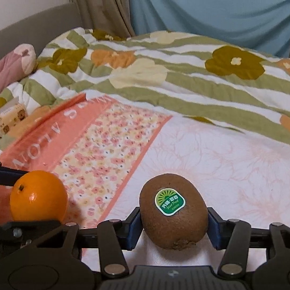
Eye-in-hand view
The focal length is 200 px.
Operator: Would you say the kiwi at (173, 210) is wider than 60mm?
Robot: No
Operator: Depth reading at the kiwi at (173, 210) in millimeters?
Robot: 117
